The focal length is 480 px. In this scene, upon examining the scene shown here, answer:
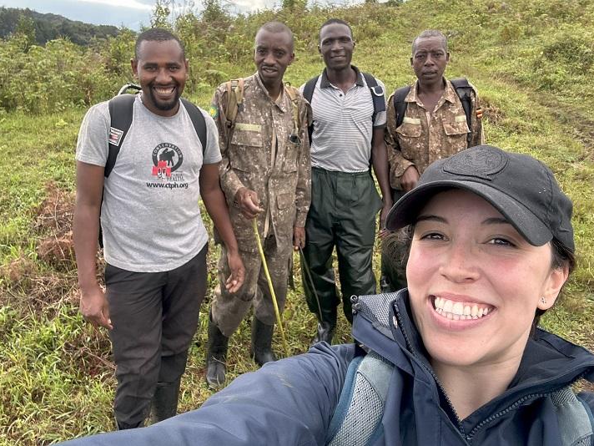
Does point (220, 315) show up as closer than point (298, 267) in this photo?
Yes

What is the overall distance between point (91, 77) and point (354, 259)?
779cm

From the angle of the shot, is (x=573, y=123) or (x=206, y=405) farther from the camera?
(x=573, y=123)

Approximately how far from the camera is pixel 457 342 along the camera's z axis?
118 centimetres

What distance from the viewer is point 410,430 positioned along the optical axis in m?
1.16

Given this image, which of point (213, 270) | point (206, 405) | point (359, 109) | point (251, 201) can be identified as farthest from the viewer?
point (213, 270)

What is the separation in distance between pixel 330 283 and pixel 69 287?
201 centimetres

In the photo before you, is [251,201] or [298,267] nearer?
[251,201]

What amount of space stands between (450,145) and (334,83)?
0.85 meters

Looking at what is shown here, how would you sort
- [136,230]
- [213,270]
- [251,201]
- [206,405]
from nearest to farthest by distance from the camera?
[206,405] < [136,230] < [251,201] < [213,270]

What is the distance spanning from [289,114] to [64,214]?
280cm

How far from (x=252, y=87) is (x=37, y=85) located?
743cm

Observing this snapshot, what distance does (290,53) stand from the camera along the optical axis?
110 inches

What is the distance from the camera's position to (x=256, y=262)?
9.41ft

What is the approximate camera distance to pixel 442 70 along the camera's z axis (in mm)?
3180

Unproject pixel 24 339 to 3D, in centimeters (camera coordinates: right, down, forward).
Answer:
(-178, 76, 314)

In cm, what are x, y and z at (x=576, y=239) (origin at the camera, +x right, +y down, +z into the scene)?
(273, 16, 476)

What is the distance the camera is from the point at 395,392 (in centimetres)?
114

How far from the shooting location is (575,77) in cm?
1085

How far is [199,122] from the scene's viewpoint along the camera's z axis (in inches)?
90.8

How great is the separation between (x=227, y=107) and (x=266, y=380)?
1844mm

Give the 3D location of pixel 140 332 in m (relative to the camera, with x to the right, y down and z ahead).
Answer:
(-0.71, 0.50, 2.20)

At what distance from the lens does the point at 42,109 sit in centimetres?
828
